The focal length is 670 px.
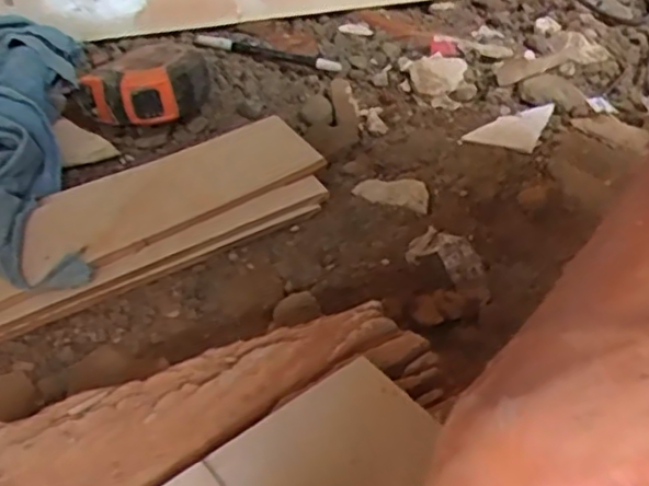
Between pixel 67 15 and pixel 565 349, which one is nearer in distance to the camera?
pixel 565 349

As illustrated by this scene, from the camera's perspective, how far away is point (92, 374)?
14.74 inches

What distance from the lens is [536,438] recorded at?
0.126m

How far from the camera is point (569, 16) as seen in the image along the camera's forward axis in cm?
74.9

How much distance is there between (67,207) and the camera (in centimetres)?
43.5

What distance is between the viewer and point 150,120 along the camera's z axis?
1.722 ft

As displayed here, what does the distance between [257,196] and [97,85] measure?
164mm

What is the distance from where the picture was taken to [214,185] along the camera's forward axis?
463 millimetres

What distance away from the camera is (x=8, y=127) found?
0.458 meters

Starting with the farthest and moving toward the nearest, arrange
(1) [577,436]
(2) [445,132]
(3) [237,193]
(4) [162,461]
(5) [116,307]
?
(2) [445,132]
(3) [237,193]
(5) [116,307]
(4) [162,461]
(1) [577,436]

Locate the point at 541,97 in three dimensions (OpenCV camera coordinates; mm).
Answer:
(198, -133, 612)

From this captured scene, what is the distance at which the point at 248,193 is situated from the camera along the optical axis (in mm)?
466

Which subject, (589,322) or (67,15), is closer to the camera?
(589,322)

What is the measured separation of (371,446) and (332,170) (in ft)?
1.034

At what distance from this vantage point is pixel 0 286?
1.269 ft

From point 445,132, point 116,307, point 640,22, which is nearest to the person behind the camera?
point 116,307

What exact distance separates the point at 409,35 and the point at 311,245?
368 mm

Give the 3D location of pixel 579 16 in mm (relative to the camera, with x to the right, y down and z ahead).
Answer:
(284, -253, 747)

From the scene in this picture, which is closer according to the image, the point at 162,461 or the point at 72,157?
the point at 162,461

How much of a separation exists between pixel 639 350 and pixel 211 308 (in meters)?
0.318

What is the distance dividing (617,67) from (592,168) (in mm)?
207

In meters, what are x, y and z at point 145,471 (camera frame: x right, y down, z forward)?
(-0.066, 0.085, 0.248)

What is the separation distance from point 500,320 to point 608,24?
47.9 cm
